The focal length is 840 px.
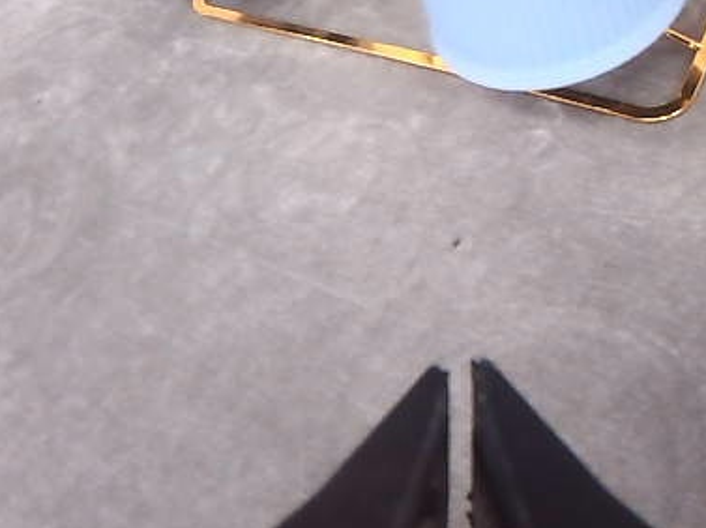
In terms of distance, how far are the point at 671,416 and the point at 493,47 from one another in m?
0.11

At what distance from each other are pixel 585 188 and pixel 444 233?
0.158 feet

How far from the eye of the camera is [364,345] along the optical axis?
0.881 feet

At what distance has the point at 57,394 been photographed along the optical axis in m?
0.30

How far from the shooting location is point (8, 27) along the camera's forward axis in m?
0.43

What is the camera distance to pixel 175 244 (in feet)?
1.04

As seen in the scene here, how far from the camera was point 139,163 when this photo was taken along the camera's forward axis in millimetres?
346

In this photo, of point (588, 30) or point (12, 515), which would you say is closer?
point (588, 30)

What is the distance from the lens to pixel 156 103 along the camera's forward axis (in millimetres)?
360

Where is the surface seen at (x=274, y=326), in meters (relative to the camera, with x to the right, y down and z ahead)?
(-0.025, 0.020, 0.284)

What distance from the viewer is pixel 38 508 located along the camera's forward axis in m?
0.28

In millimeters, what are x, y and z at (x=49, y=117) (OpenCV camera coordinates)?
(-129, -64, 380)

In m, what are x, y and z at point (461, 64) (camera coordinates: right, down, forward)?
(0.032, -0.060, 0.250)

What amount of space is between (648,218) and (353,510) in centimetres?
19.2

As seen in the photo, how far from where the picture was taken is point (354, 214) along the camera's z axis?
29.5 centimetres

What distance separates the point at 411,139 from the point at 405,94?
22 mm

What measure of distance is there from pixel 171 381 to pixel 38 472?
0.05m

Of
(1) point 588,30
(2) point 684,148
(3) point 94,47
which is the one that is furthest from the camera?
(3) point 94,47

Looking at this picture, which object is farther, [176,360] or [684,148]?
[176,360]

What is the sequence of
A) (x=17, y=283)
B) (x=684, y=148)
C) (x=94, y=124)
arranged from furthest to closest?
(x=94, y=124) → (x=17, y=283) → (x=684, y=148)

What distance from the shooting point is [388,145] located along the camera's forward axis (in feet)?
1.00

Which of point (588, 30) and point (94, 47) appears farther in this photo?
point (94, 47)

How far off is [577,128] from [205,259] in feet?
0.45
